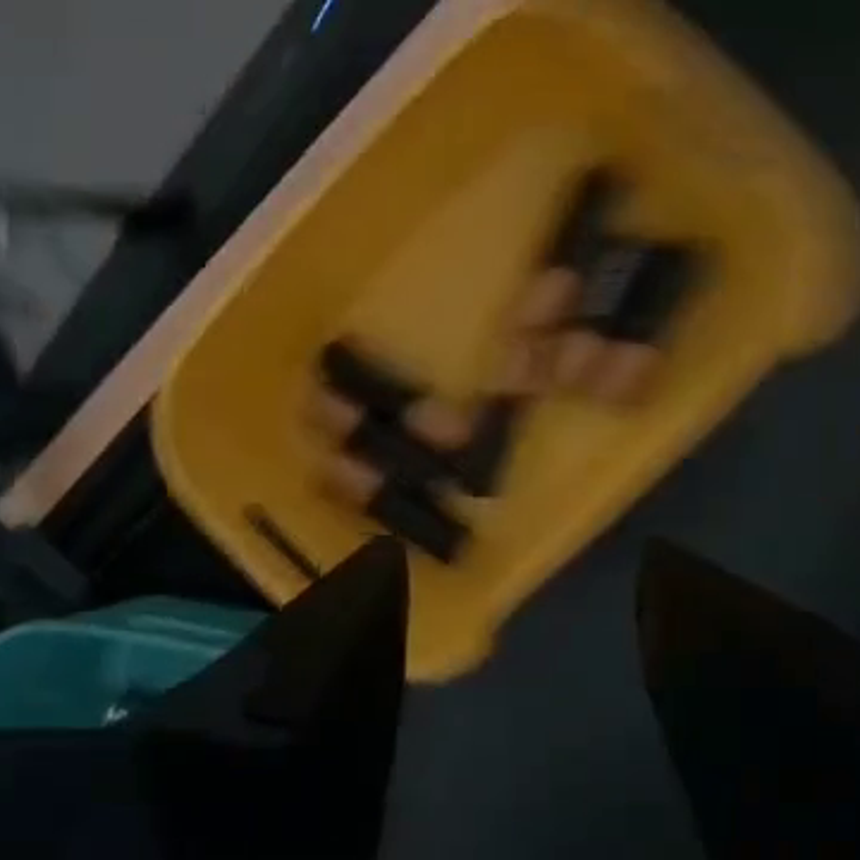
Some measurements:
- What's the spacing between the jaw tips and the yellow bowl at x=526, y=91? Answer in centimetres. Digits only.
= 14.0
